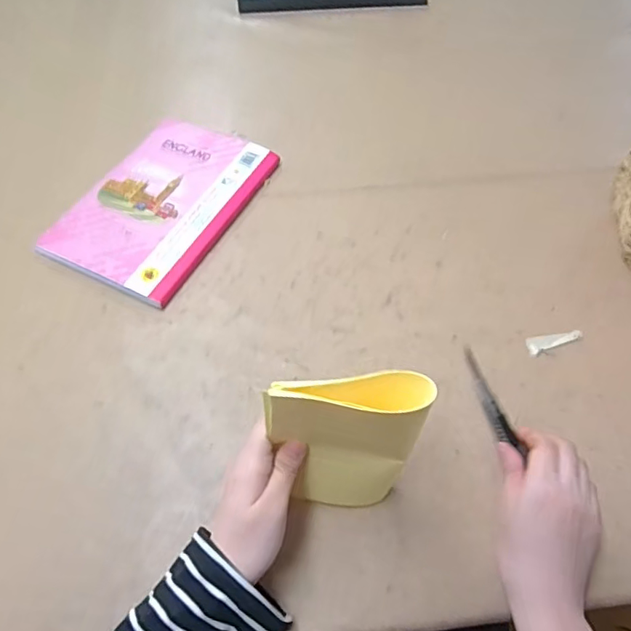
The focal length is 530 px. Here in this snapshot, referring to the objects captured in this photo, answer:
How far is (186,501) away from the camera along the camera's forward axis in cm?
45.1

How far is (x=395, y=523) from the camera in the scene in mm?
446

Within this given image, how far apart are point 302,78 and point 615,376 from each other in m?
0.562

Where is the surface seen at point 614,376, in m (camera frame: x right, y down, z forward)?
(0.288, 0.059, 0.514)

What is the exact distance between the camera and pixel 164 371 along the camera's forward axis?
52.0 cm

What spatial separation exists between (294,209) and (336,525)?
35.9 cm

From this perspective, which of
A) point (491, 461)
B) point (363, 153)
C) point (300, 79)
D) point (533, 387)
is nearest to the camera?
point (491, 461)

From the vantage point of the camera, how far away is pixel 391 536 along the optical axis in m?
0.440

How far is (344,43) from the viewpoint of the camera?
80.9cm

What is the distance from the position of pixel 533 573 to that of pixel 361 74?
0.665 meters

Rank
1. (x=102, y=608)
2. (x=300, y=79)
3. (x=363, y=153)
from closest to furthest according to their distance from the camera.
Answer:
(x=102, y=608) < (x=363, y=153) < (x=300, y=79)

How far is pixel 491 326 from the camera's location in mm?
545

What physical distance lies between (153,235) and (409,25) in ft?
1.817

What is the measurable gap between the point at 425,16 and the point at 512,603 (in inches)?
32.81

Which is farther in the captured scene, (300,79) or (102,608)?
(300,79)

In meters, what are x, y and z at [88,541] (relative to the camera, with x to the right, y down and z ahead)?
(-0.186, 0.185, 0.436)

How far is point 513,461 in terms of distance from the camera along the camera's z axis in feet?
1.406

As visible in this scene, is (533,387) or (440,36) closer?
(533,387)

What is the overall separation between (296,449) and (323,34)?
0.687 meters

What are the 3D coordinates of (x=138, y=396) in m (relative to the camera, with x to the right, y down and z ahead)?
(-0.168, 0.077, 0.506)

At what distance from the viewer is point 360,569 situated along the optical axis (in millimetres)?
426

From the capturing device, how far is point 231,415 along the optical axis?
0.488m

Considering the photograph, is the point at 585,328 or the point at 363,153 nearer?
the point at 585,328
